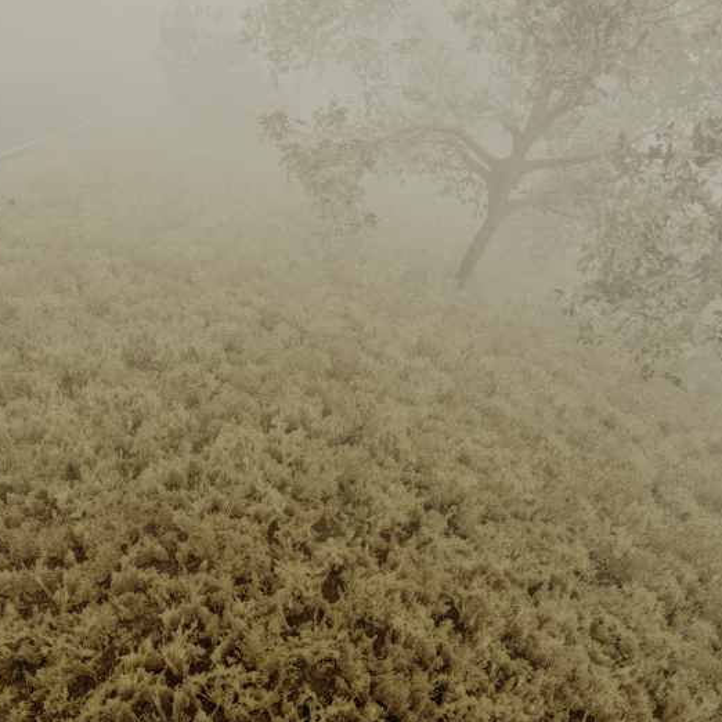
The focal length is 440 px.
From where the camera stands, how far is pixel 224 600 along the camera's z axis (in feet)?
16.0

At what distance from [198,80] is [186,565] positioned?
2378 cm

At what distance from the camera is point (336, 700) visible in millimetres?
4165

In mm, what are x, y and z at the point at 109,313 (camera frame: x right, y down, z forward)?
(-5125, -961, 8981)

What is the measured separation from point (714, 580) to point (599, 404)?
13.2 feet

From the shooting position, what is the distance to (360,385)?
8.49 metres

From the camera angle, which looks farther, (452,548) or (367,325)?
(367,325)

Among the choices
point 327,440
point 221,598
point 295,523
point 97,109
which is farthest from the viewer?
point 97,109

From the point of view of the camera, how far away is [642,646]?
5.39 metres

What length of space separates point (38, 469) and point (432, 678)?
17.4 ft

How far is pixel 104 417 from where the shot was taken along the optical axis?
6.38 meters

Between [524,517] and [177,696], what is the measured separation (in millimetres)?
5189

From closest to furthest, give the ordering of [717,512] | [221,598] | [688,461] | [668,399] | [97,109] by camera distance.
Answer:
[221,598]
[717,512]
[688,461]
[668,399]
[97,109]

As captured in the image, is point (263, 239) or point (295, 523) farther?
point (263, 239)

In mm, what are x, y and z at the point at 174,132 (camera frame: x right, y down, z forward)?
(-8719, -10678, 20843)

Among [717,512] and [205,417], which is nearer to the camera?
[205,417]

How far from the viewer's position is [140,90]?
29780 mm

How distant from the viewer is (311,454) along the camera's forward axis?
6.78 m

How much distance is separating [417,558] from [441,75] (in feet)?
51.6

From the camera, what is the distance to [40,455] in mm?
5545

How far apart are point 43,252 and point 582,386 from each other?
11941mm

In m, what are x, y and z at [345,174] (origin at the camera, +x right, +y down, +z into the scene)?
(-0.40, -4.59, 11.06)
